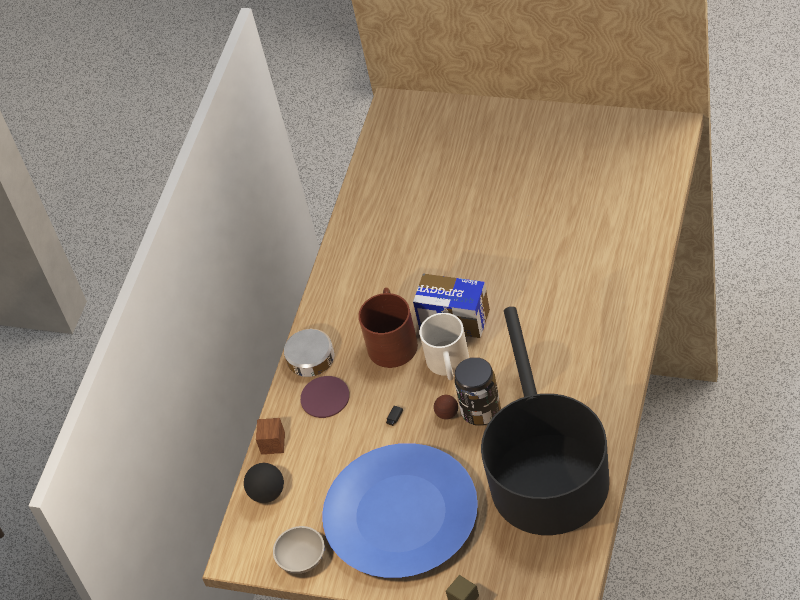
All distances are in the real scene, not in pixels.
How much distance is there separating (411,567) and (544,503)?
0.242 m

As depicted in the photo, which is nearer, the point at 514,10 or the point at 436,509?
the point at 436,509

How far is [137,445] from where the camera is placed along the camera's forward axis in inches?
130.69

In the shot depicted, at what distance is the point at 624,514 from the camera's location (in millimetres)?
4005

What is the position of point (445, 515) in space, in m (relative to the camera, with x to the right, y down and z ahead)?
(0.074, 0.350, 3.046)

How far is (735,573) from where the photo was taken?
387.9 cm

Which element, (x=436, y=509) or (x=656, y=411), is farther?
(x=656, y=411)

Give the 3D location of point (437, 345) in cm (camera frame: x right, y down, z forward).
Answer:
(6.5, 7.9, 326.3)

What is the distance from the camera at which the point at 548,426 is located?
3.095 meters

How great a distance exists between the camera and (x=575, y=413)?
9.977 ft

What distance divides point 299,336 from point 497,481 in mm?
522

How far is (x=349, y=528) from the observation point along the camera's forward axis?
3054 mm

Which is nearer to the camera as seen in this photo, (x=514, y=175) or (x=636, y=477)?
(x=514, y=175)

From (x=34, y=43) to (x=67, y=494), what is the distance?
2.436m

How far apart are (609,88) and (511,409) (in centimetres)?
78.0

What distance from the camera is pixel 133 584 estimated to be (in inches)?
132.68

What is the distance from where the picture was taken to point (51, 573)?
4130 millimetres
